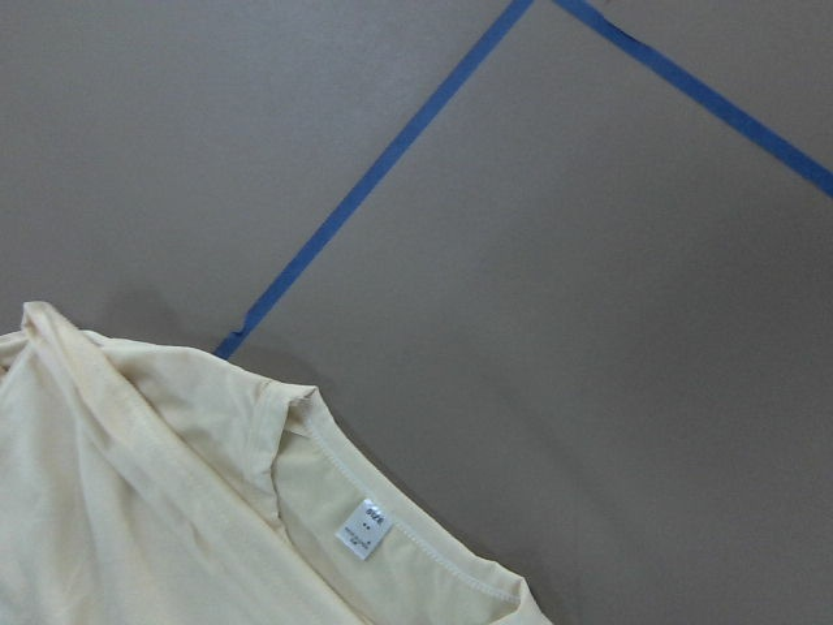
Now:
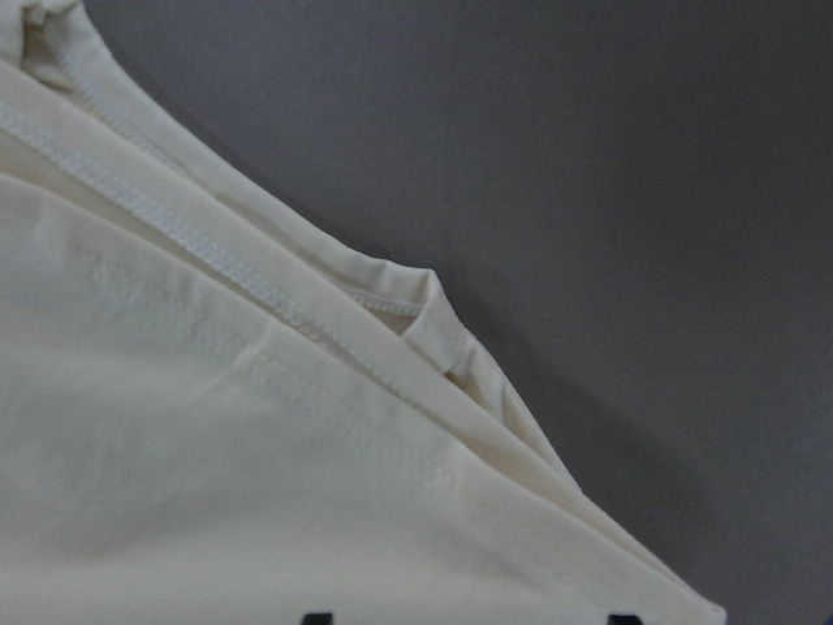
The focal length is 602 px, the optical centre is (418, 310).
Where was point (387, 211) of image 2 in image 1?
[495, 529]
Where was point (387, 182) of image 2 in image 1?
[496, 510]
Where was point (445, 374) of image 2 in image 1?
out of view
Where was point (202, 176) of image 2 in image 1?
[383, 498]
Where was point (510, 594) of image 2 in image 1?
out of view
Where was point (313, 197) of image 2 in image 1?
[449, 515]
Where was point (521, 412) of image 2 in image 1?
out of view
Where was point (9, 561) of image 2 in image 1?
out of view
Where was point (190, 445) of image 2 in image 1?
out of view
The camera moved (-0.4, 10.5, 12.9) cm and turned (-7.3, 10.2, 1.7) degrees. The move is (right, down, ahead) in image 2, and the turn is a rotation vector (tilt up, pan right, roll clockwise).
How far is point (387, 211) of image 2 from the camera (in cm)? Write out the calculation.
Same point in image 1: (495, 529)
Lens distortion: small
Corrected for the turn = (495, 529) rotated by (7.3, -10.2, -1.7) degrees = (391, 443)
Disparity in y = 443 - 211 = 232 px
Pixels from centre = 443 - 310 = 133 px
Depth = (focal length * move down - pixels from centre * move ahead) / disparity = (602 * 10.5 - 133 * 12.9) / 232 = (6321 - 1715.7) / 232 = 4605.3 / 232 = 19.9 cm
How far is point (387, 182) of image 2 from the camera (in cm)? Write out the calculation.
Same point in image 1: (496, 510)
Lens distortion: small
Corrected for the turn = (496, 510) rotated by (7.3, -10.2, -1.7) degrees = (392, 426)
Disparity in y = 426 - 182 = 244 px
Pixels from centre = 426 - 310 = 116 px
Depth = (focal length * move down - pixels from centre * move ahead) / disparity = (602 * 10.5 - 116 * 12.9) / 244 = (6321 - 1496.4) / 244 = 4824.6 / 244 = 19.8 cm
